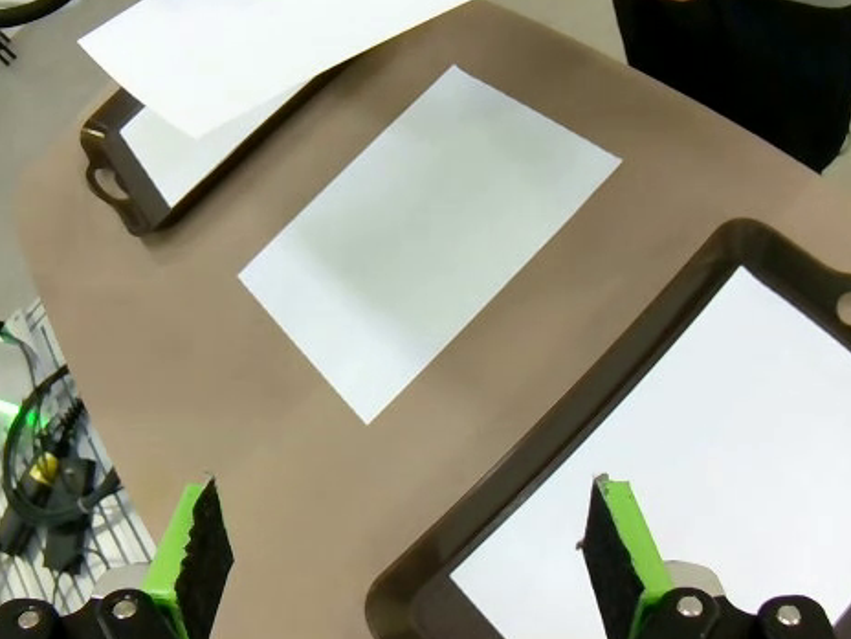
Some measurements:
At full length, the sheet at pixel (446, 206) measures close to 11.6 inches.
